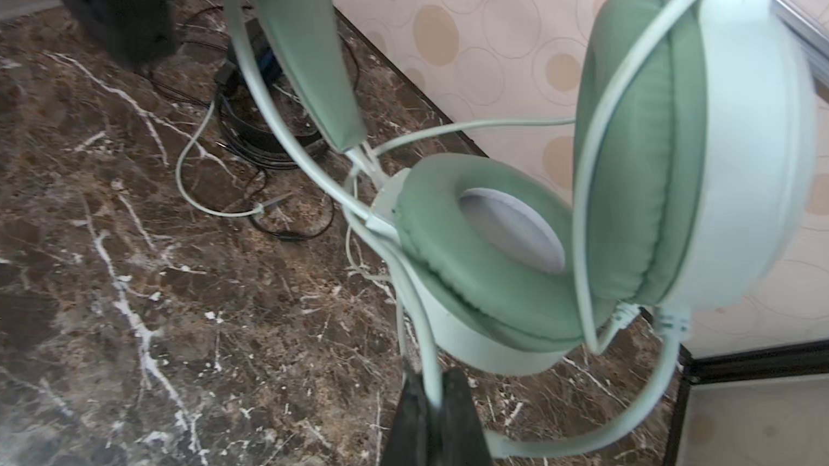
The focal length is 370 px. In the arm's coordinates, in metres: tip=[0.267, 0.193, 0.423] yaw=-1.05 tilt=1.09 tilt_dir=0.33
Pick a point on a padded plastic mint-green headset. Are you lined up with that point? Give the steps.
Padded plastic mint-green headset: at (478, 296)
Spot straight below the gripper: (307, 431)
Offset right in the picture ~ 0.021 m
Offset up in the picture ~ 0.029 m
Picture right, in the arm's axes = (cos(yaw), sin(yaw)) = (cos(-1.05), sin(-1.05)) = (0.498, -0.867)
Picture up, in the arm's axes = (-sin(yaw), cos(yaw)) = (0.867, 0.498)
Move = offset right * picture right + offset up * picture up = 0.021 * (0.498, -0.867) + 0.029 * (0.867, 0.498) = (0.036, -0.004) m
Target = tip + move = (0.267, 0.193) + (0.036, -0.004) = (0.303, 0.189) m
Distance to move = sqrt(0.036**2 + (-0.004)**2) = 0.036 m
Lined up (within 0.02 m)? 0.036 >= 0.02, so no
